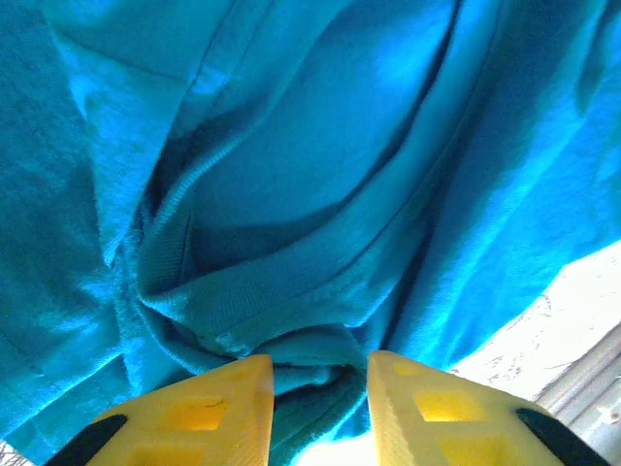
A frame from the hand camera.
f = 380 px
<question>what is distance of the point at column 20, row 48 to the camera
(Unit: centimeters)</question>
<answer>8.1 cm.</answer>
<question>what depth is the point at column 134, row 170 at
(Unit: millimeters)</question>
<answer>80 mm.</answer>
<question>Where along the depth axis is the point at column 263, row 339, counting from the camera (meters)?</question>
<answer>0.103 m.</answer>
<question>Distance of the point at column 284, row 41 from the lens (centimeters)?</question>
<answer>9.3 cm.</answer>
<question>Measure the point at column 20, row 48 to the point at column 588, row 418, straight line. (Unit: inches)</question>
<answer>16.8 in.</answer>
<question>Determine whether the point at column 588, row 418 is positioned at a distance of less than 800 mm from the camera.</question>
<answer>Yes.</answer>
